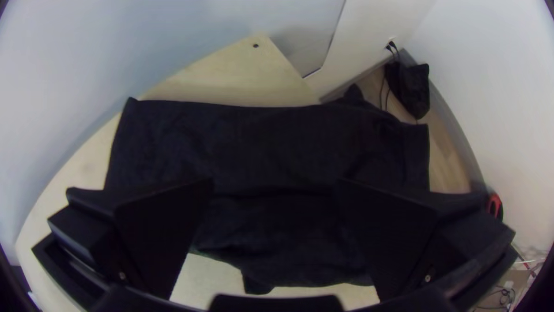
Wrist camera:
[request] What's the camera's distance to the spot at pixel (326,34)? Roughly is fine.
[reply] The spot at pixel (326,34) is at a depth of 50 cm.
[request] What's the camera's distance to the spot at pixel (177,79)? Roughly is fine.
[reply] The spot at pixel (177,79) is at a depth of 21 cm.
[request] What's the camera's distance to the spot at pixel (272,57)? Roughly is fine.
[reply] The spot at pixel (272,57) is at a depth of 23 cm.
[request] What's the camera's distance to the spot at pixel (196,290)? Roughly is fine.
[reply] The spot at pixel (196,290) is at a depth of 14 cm.
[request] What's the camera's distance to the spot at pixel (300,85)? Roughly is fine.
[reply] The spot at pixel (300,85) is at a depth of 21 cm.
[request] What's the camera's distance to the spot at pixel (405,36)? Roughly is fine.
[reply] The spot at pixel (405,36) is at a depth of 94 cm.
